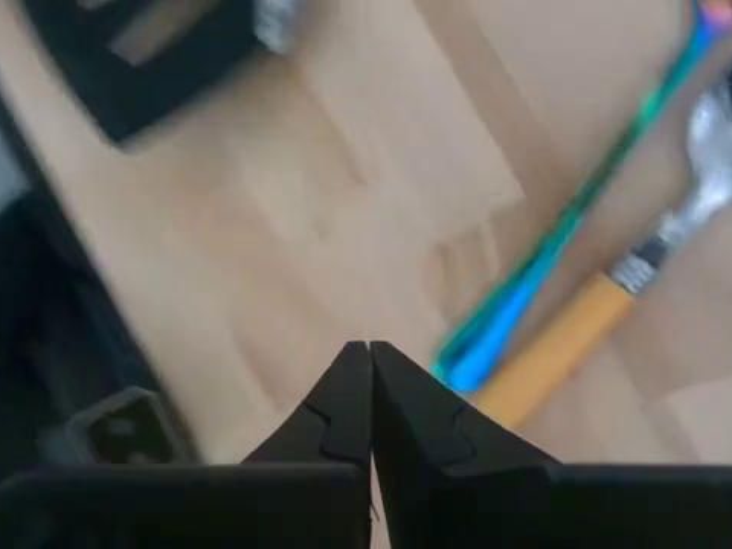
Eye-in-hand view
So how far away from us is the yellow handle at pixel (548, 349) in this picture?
17.1 centimetres.
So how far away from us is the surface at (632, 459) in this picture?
17.5 centimetres.
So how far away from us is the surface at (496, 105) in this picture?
16.7 centimetres.
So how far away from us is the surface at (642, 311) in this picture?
16.5 centimetres.
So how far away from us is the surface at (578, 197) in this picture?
16.4 centimetres.
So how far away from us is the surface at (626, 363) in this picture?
17.0 centimetres.
